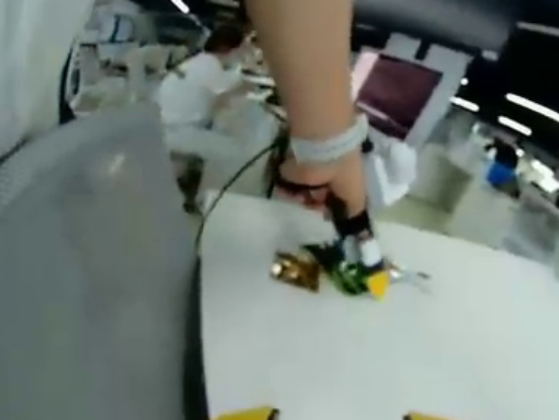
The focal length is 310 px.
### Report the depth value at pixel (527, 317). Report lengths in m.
0.454 metres

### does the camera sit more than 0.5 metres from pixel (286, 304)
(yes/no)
no

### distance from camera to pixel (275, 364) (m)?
0.254 metres

